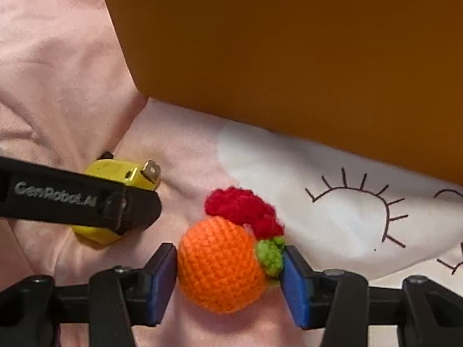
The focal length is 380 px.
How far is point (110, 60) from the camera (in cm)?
25.0
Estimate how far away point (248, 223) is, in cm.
14.3
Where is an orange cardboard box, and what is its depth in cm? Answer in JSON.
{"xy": [339, 49], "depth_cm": 15.6}
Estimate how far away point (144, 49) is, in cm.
20.5
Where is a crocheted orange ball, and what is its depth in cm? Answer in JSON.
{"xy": [221, 269], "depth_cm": 12.8}
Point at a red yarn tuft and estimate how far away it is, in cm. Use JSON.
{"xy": [247, 210], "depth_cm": 14.2}
